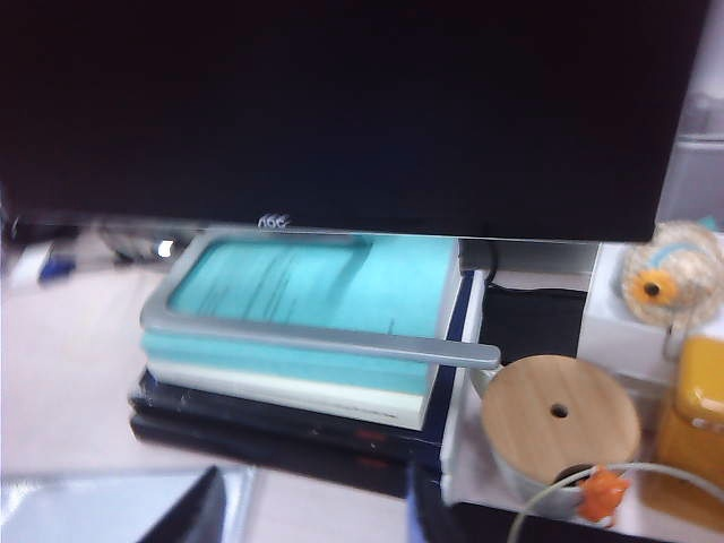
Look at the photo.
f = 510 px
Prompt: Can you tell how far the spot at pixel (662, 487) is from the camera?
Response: The depth is 0.362 meters.

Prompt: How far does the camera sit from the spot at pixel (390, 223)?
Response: Roughly 0.372 meters from the viewpoint.

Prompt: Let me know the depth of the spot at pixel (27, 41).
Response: Its depth is about 0.344 meters.

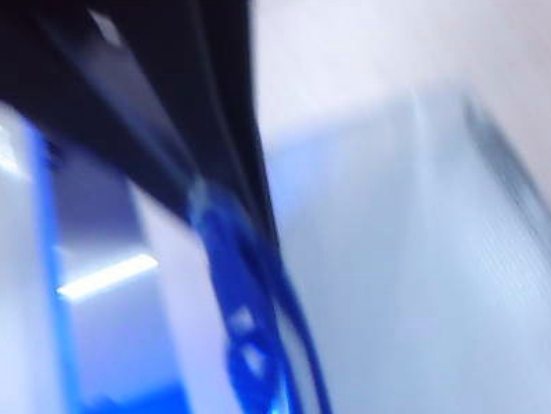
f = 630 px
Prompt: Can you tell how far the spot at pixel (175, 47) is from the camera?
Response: The depth is 0.130 meters.

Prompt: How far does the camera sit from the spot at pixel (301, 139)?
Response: Roughly 0.395 meters from the viewpoint.

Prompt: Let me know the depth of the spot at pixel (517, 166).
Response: Its depth is about 0.355 meters.

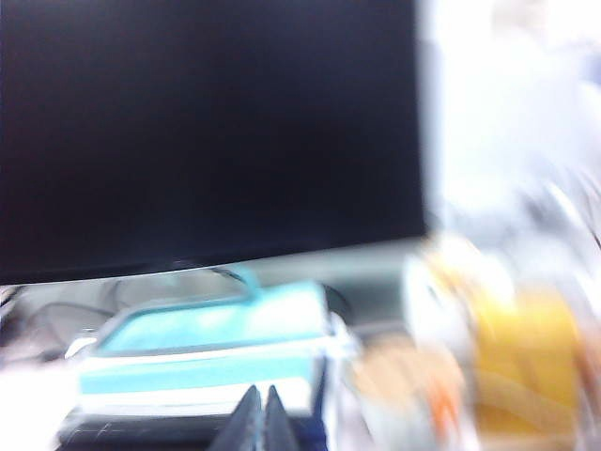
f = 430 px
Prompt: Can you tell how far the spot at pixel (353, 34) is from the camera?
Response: The depth is 0.421 meters.

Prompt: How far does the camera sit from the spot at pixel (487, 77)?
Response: Roughly 0.576 meters from the viewpoint.

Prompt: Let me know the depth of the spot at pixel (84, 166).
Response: Its depth is about 0.451 meters.

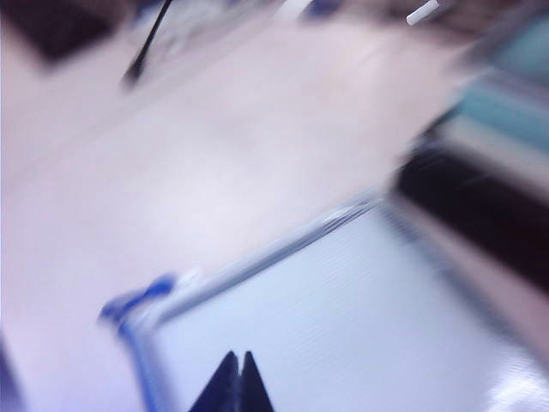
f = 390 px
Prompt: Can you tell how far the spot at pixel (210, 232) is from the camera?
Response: The depth is 0.351 meters.

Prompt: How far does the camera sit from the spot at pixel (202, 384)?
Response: Roughly 0.272 meters from the viewpoint.

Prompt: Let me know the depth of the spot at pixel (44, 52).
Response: Its depth is about 0.598 meters.

